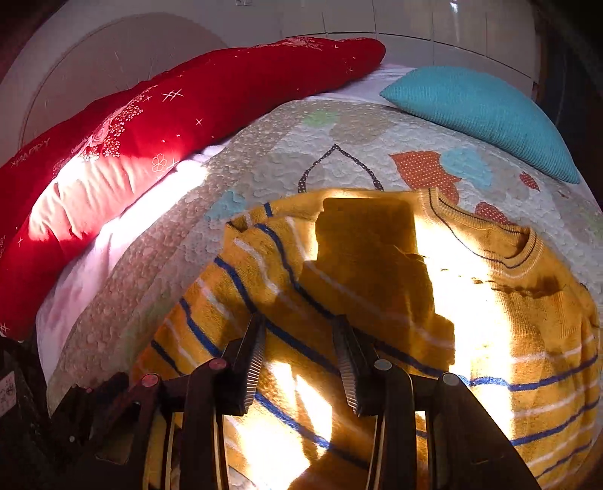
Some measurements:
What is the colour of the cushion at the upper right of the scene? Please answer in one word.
Turquoise
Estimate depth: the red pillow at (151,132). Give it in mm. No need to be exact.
279 mm
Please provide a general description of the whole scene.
A mustard-yellow sweater with blue and pale stripes is spread on a bed with a patterned quilted cover. A red patterned pillow or bolster lies to the left and a turquoise cushion lies at the upper right. Black gripper jaws extend over the sweater, and patches of bright light fall across the bed.
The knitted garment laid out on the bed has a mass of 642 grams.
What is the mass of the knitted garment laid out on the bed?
The mass of the knitted garment is 642 grams.
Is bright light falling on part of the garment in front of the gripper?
Yes, it is.
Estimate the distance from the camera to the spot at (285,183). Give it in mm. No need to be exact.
278 mm
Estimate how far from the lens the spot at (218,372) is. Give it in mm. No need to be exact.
72 mm
